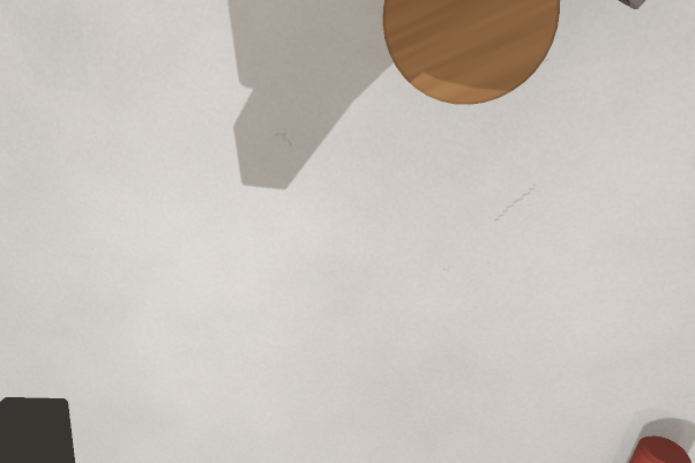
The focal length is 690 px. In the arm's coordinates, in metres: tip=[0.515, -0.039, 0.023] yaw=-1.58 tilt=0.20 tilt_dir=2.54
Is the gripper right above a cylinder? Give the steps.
Cylinder: pixel (469, 44)
Spot straight below the gripper: (430, 288)
Offset right in the picture ~ 0.003 m
Offset up in the picture ~ 0.052 m
Picture right, in the arm's axes = (cos(yaw), sin(yaw)) = (cos(-1.58), sin(-1.58)) = (-0.009, -1.000)
Picture up, in the arm's axes = (-sin(yaw), cos(yaw)) = (1.000, -0.009)
Move = offset right * picture right + offset up * picture up = 0.003 * (-0.009, -1.000) + 0.052 * (1.000, -0.009) = (0.052, -0.003) m
New position = tip + move = (0.515, -0.039) + (0.052, -0.003) = (0.567, -0.042) m
Distance to move = sqrt(0.052**2 + (-0.003)**2) = 0.052 m
Lined up (within 0.02 m)? 0.052 >= 0.02, so no
